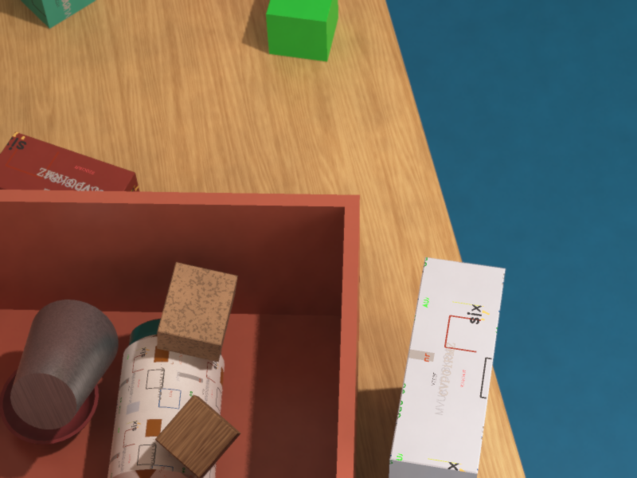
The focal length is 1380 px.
[INFO] depth to the cup seen at (x=62, y=362): 106.4 cm.
[INFO] which nearer the cube seen at (x=302, y=28) or the spot at pixel (x=240, y=413): The spot at pixel (x=240, y=413).
[INFO] camera proximity the spot at pixel (x=541, y=385) vs the box seen at (x=197, y=311): The box seen at (x=197, y=311).
[INFO] depth to the block seen at (x=197, y=436): 101.6 cm.
[INFO] distance camera to the spot at pixel (x=66, y=284): 118.5 cm.
